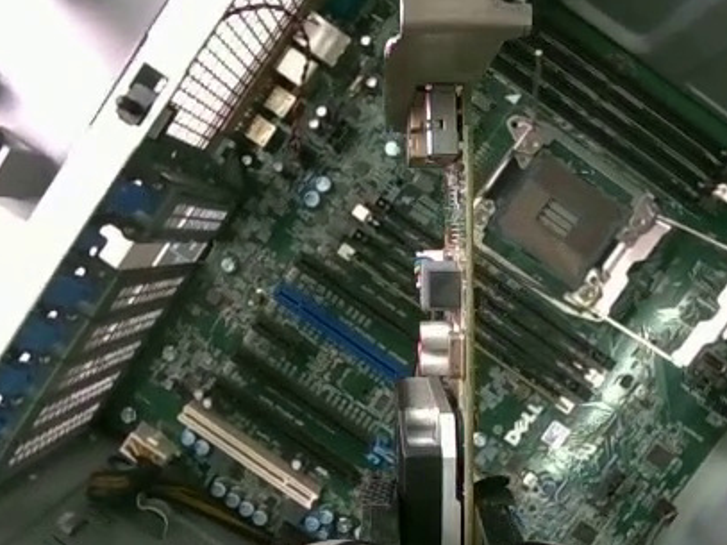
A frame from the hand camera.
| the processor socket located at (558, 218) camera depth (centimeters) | 37 |
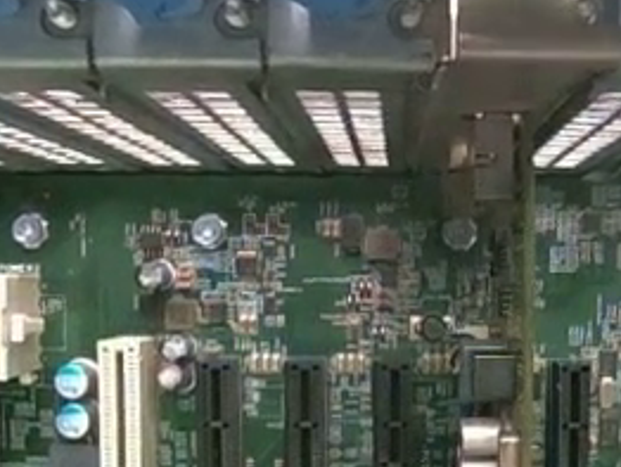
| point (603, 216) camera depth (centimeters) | 22 |
